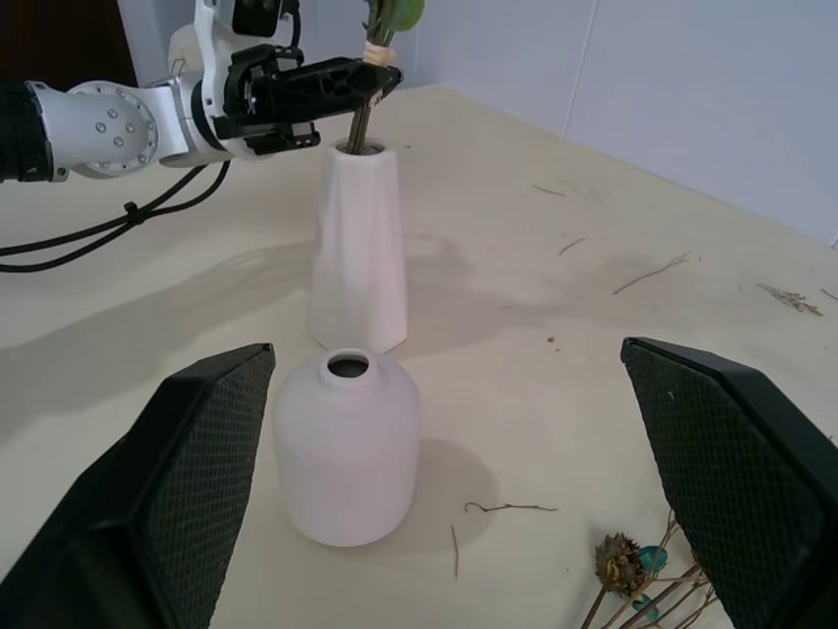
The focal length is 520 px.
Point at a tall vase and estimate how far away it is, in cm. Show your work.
Position in the image: (359, 287)
Opposite edges: (318, 247), (401, 247)
Span in pixels = 401 - 318 = 83 px
Real span ≈ 5.5 cm
Distance from the camera = focal length · real span / span in pixels = 520 · 5.5 / 83 = 34.5 cm
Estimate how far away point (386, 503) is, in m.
0.250
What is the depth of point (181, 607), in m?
0.062
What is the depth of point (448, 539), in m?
0.273
